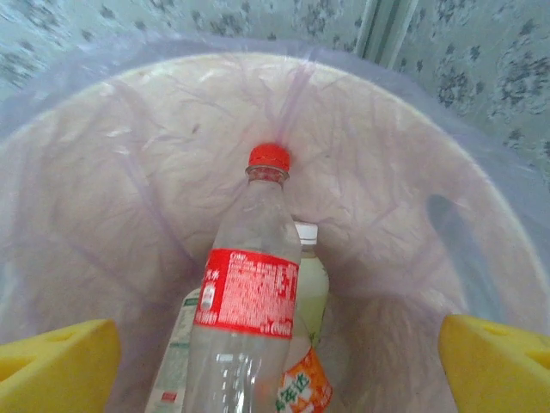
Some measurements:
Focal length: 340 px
**Question:** A laser rangefinder at the camera fires one pulse that strikes both the red-capped bottle at (241, 333) and the white-capped bottle at (312, 294). Does the reflection off the red-capped bottle at (241, 333) come back earlier?
**Answer:** yes

**Question:** First claim: the white-capped bottle at (312, 294) is closer to the camera than the red-capped bottle at (241, 333). Second claim: the red-capped bottle at (241, 333) is closer to the camera than the white-capped bottle at (312, 294). Which should be accepted, the first claim or the second claim?
**Answer:** the second claim

